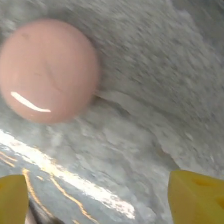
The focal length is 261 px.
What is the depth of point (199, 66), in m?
0.12
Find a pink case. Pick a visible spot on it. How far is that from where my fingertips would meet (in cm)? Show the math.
Where the fingertips would meet: pixel (97, 184), depth ≈ 9.3 cm
Pink case: pixel (48, 70), depth ≈ 11.2 cm
Ahead = object depth - fingertip depth = 11.2 - 9.3 = 1.9 cm
Right of the fingertips ≈ -2.1 cm
Down from the fingertips ≈ -4.2 cm
Total distance = √(ahead² + right² + down²) = √(1.9² + (-2.1)² + (-4.2)²) = 5.1 cm
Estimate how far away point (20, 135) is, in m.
0.14
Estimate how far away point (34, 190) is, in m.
0.15
